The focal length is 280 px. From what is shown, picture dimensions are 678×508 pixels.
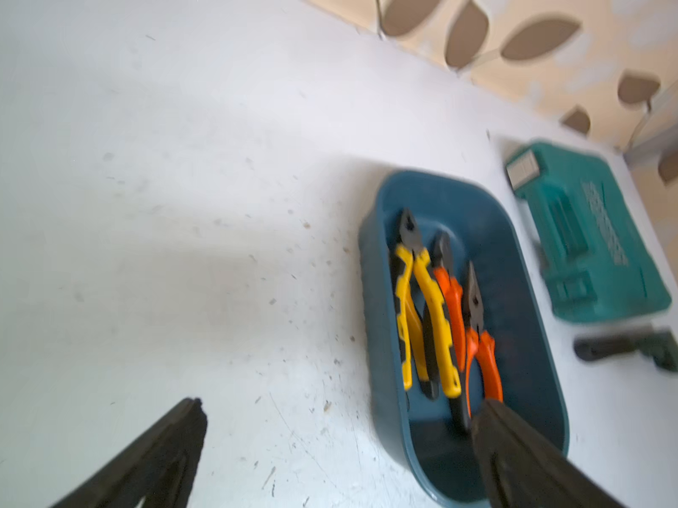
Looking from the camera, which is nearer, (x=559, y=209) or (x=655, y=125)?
(x=559, y=209)

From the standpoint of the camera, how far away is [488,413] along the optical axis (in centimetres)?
8.7

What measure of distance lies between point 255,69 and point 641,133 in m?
0.837

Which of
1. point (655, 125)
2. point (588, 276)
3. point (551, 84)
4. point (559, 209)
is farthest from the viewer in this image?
point (655, 125)

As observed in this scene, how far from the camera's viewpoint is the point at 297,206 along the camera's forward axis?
0.276 m

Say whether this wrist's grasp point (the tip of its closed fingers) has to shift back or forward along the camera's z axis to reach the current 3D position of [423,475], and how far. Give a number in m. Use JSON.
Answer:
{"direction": "forward", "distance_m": 0.077}

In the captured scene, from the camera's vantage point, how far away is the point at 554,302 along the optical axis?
37.0 centimetres

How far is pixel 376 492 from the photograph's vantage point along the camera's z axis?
22.2cm

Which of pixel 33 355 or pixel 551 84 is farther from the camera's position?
pixel 551 84

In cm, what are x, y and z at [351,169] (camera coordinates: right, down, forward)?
(1.4, -8.9, 31.8)

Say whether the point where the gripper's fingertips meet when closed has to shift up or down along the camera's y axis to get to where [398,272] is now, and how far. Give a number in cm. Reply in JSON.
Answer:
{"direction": "up", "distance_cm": 3.4}

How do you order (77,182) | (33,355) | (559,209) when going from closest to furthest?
(33,355) < (77,182) < (559,209)

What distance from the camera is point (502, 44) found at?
18.50 inches

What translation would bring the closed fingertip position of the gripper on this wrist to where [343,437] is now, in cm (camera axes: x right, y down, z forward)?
(0.3, 8.6, 12.9)

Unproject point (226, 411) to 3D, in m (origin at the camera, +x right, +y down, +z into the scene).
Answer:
(-0.080, 0.104, 0.201)

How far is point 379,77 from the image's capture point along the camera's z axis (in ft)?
1.288

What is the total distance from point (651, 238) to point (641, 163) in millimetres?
204

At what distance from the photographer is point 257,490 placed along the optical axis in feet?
0.636

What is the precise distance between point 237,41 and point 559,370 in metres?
0.519

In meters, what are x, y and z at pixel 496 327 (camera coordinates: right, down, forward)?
(0.161, 0.070, 0.290)

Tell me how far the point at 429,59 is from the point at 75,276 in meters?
0.524

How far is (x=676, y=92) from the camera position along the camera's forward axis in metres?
0.551

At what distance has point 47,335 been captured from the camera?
0.590 ft

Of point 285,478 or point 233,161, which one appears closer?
point 285,478

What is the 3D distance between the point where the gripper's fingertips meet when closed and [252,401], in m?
0.140

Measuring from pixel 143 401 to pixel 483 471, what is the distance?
7.88 inches

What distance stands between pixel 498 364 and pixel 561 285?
0.162m
